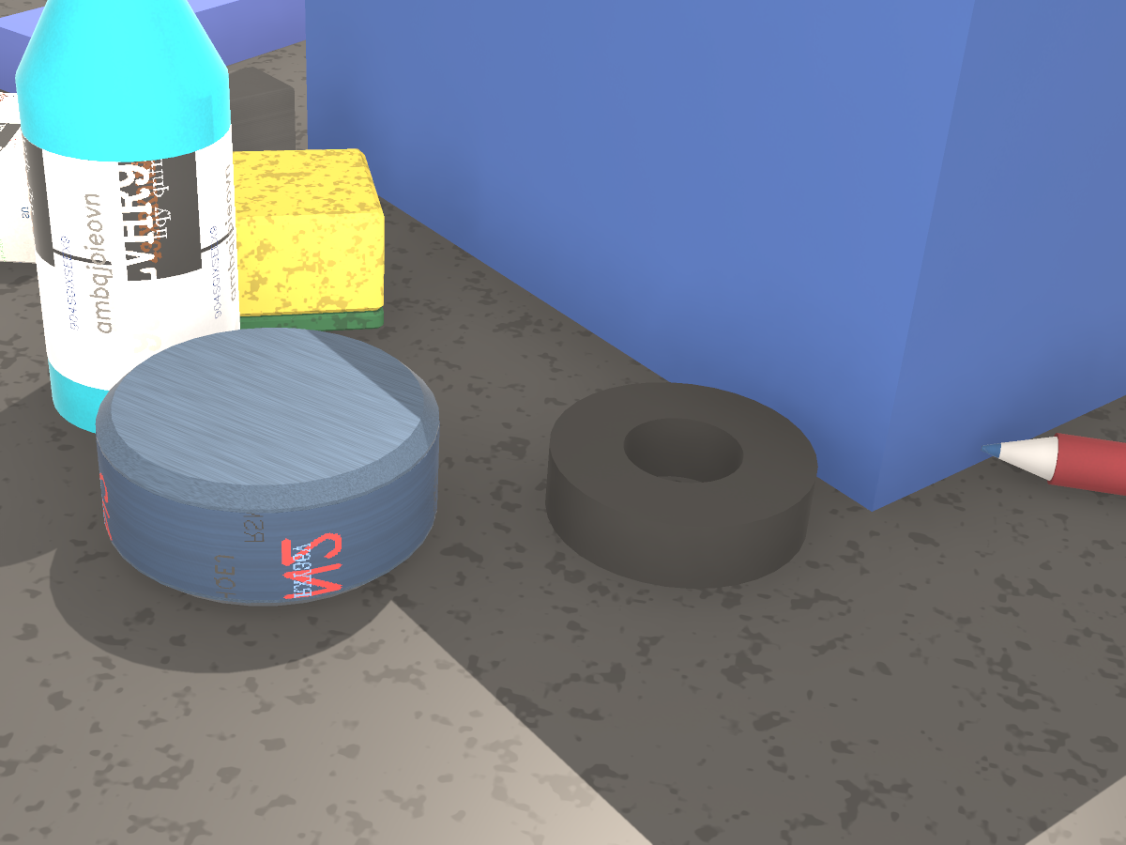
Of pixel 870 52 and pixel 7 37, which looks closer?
pixel 870 52

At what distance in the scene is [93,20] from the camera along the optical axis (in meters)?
0.392

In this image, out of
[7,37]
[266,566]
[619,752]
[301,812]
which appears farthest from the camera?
[7,37]

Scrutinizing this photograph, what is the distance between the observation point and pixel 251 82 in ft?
1.859

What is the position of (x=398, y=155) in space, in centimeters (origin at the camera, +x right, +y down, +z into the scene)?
(-6.0, -9.7, 57.9)

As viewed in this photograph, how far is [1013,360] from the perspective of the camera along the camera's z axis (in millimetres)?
448

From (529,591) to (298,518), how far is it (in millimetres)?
63

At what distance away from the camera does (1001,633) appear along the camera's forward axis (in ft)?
1.293

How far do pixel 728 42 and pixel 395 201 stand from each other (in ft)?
0.634

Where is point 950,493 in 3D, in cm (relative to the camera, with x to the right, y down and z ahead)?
(10.9, 2.0, 44.7)

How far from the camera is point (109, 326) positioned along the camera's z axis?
1.396 feet

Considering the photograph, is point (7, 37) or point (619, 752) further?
point (7, 37)

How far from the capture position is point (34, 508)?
41.2 cm

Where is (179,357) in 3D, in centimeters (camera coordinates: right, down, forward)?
(-10.0, -1.7, 41.4)

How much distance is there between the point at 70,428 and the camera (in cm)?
44.6

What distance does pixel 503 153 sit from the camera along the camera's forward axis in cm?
52.7

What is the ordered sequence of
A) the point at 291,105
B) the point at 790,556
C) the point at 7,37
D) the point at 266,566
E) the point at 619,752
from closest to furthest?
the point at 619,752 < the point at 266,566 < the point at 790,556 < the point at 291,105 < the point at 7,37

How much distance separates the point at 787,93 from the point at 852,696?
0.157 m

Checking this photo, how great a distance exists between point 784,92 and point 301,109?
0.305m

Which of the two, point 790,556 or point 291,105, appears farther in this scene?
point 291,105

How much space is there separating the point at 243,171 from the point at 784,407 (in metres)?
0.190

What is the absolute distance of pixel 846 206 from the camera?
41.2 centimetres

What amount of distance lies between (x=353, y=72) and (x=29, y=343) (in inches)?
6.66
